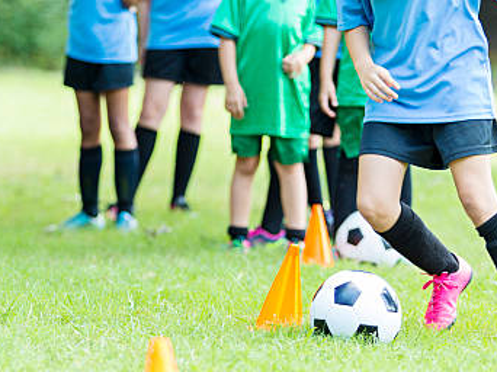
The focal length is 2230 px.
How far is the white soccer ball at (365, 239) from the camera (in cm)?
1068.7
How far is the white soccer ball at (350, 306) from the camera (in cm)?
749.6
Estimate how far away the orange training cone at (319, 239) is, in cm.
1050.8
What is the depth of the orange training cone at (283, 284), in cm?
786.3
